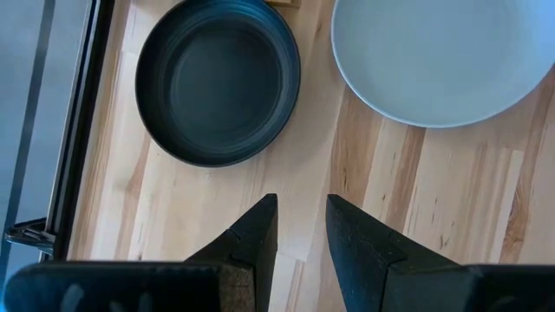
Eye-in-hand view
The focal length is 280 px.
<question>Moving the black plate near column 218, row 68 toward the off-white plate near column 442, row 60: is that a move to the left or to the right in this view?</question>
<answer>Right.</answer>
<question>If the gripper were moved 5 inches forward, would its fingertips stop short of the off-white plate near column 442, row 60?</question>
<answer>Yes.</answer>
<question>After a forward step of 20 inches, would the gripper's fingertips sit beyond the black plate near column 218, row 68?</question>
<answer>Yes.</answer>
